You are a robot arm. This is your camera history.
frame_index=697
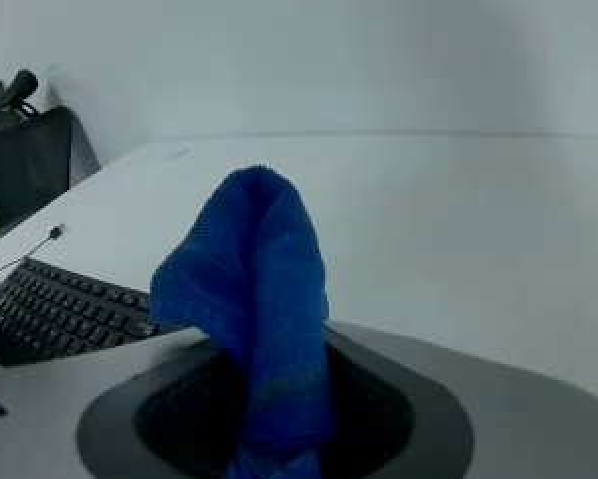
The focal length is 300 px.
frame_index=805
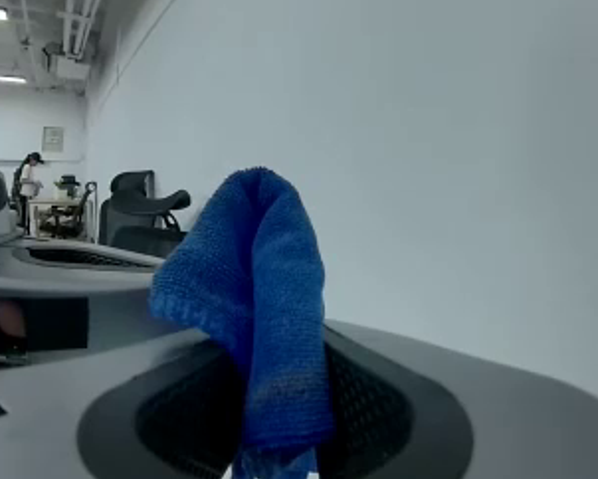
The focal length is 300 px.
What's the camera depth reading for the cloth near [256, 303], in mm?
99 mm

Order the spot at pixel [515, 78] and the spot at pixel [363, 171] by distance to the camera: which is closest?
the spot at pixel [515, 78]

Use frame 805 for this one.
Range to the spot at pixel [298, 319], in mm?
94 mm

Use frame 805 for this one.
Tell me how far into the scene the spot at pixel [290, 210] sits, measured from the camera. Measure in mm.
105 mm

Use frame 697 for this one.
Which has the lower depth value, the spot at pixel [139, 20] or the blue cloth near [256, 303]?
the blue cloth near [256, 303]

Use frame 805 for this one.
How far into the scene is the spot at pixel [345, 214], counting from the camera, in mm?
614 mm

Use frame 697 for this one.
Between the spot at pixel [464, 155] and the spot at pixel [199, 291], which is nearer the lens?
the spot at pixel [199, 291]

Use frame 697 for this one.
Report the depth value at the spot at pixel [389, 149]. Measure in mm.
425 mm

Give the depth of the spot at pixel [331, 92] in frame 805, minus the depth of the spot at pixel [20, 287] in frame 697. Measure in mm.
291 mm

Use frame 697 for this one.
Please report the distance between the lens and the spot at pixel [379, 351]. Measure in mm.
87 mm

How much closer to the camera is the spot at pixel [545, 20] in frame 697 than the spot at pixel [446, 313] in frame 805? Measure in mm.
220 mm

